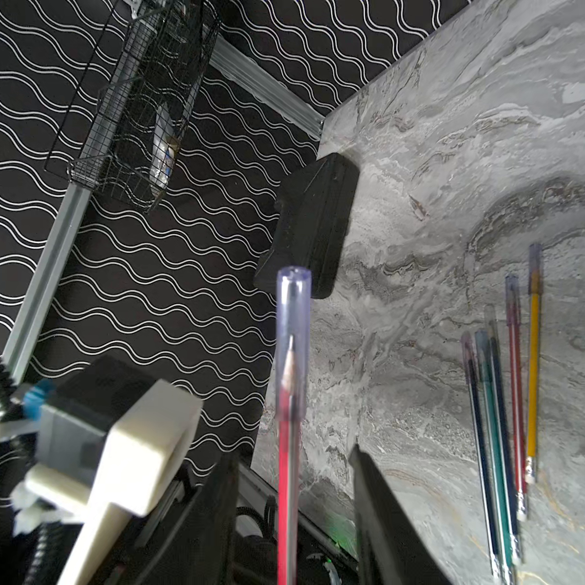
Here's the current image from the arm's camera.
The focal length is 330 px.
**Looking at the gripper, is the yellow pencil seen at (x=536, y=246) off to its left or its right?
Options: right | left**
right

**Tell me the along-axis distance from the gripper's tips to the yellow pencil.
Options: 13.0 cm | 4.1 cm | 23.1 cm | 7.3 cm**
23.1 cm

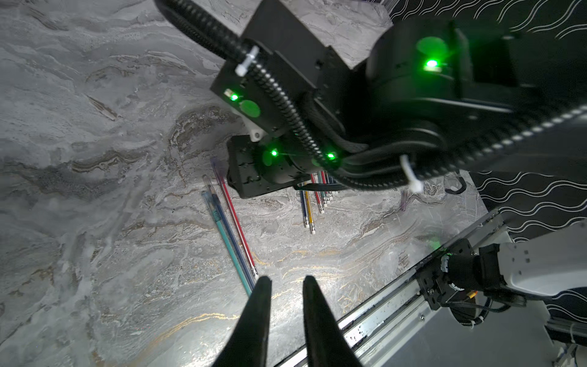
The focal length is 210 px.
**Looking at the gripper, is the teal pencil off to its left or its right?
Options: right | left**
left

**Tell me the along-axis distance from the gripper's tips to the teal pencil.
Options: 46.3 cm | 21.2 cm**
21.2 cm

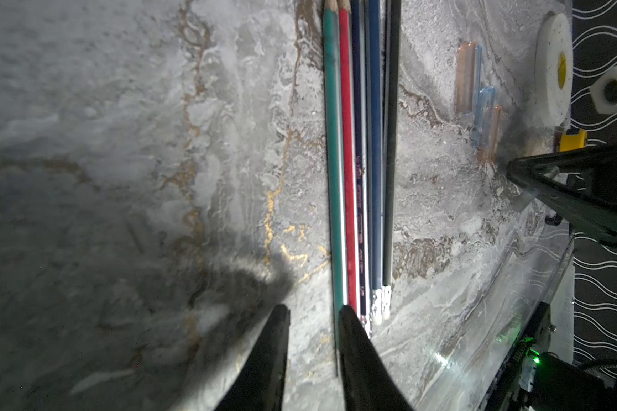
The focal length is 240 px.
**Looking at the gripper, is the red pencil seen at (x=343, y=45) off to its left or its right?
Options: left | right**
right

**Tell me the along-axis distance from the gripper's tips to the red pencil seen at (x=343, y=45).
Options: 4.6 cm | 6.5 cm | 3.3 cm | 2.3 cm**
6.5 cm

